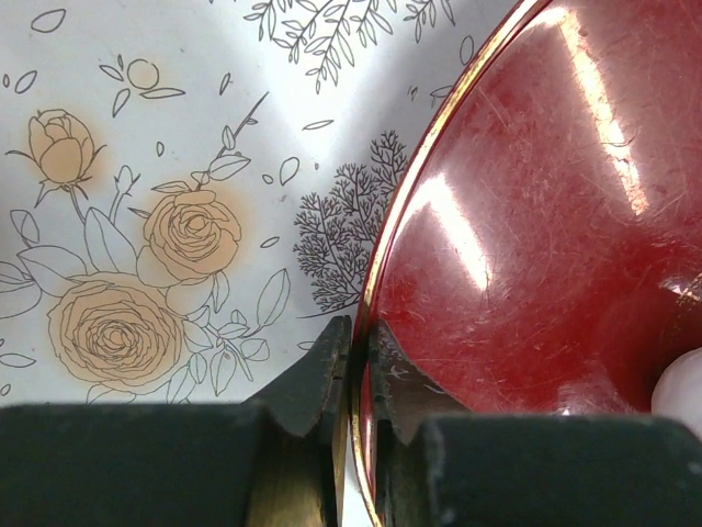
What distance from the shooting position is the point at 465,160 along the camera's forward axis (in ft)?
0.443

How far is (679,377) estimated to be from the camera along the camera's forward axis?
0.152 m

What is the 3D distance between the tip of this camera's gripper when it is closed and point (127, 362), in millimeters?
74

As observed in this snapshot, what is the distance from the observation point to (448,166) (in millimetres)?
135

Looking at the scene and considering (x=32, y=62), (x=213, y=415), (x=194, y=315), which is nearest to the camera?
(x=213, y=415)

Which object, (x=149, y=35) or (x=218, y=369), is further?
(x=218, y=369)

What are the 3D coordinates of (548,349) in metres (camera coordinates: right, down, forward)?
(0.069, 0.030, 0.160)

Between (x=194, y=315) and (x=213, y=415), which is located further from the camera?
(x=194, y=315)

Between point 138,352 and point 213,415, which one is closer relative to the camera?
point 213,415

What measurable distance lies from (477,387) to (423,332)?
3.1 centimetres

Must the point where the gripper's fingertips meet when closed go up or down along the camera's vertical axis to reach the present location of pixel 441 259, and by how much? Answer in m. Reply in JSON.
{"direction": "up", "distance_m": 0.021}

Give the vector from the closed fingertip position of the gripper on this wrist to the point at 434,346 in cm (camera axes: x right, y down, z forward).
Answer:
(2.5, 0.7, 0.5)

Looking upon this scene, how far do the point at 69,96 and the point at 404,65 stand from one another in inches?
3.46

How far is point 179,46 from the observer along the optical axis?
12.2cm

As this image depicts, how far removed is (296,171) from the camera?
0.136 m

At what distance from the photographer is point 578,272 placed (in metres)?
0.151

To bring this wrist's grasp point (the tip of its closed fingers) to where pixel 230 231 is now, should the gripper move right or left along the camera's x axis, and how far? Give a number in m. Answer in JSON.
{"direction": "left", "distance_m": 0.038}

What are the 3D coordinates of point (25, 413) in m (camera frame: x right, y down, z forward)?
(-0.024, 0.011, 0.035)

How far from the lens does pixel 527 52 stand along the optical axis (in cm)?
12.6

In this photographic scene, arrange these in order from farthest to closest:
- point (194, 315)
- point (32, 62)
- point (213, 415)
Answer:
1. point (194, 315)
2. point (32, 62)
3. point (213, 415)

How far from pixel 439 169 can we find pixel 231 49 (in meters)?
0.064

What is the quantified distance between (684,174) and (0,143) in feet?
0.647

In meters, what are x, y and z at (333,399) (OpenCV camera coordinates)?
(-0.003, 0.024, 0.084)

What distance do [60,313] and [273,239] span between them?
0.067 meters

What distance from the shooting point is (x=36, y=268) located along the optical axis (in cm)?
13.7

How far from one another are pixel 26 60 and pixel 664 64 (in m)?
0.171

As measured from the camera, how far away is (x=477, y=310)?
5.96 inches
